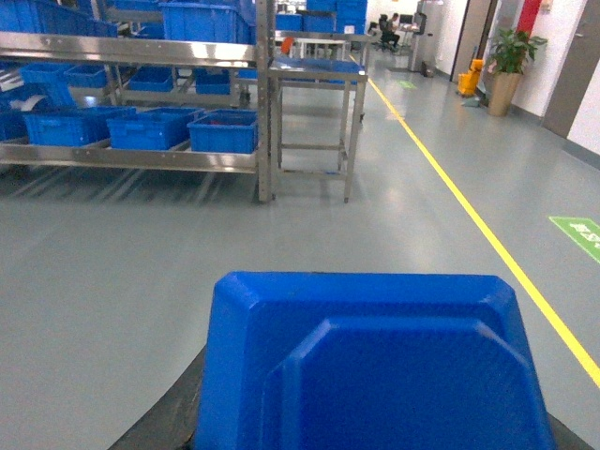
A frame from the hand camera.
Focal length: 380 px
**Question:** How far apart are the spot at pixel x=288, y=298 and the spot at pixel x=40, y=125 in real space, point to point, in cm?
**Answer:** approximately 255.1 cm

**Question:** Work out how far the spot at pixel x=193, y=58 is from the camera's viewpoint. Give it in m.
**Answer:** approximately 1.808 m

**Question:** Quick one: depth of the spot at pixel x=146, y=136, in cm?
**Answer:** approximately 207.7 cm

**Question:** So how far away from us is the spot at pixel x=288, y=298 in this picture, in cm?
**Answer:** approximately 6.4 cm

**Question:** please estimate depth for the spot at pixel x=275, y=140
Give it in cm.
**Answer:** approximately 224.8 cm

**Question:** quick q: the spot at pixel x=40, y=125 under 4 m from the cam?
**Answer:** yep

